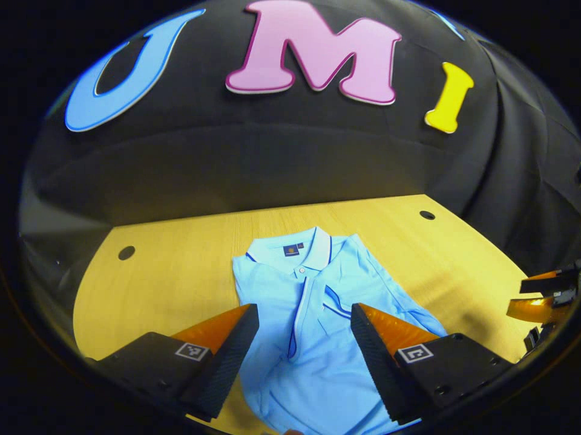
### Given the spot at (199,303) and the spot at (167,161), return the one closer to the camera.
The spot at (199,303)

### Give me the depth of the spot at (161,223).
Approx. 416 mm

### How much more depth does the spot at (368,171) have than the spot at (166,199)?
Approx. 65 mm

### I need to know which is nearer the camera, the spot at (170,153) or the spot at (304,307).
The spot at (304,307)

